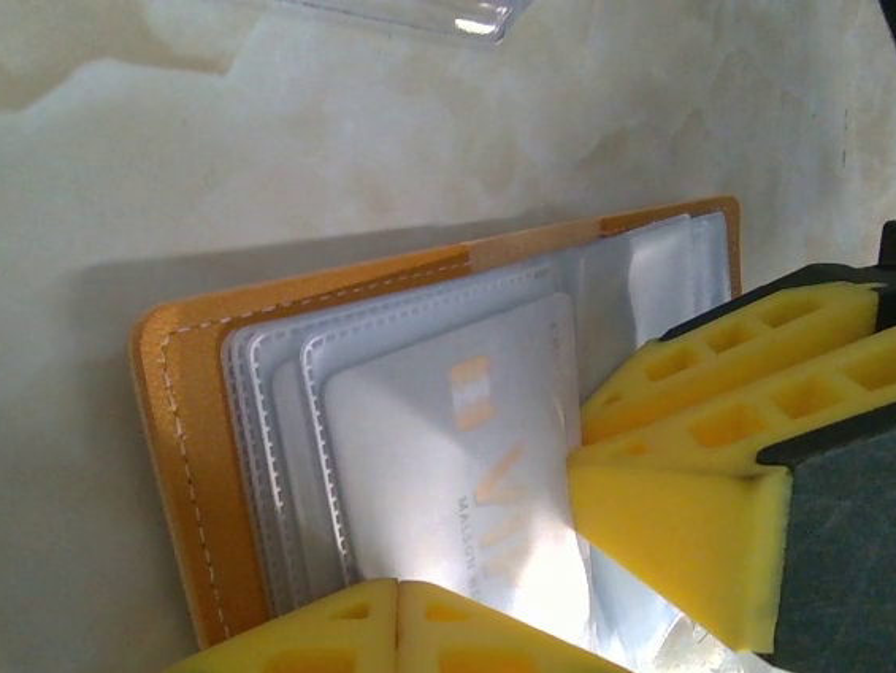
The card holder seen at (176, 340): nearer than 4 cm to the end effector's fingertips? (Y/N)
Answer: N
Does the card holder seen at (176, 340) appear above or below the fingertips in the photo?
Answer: above
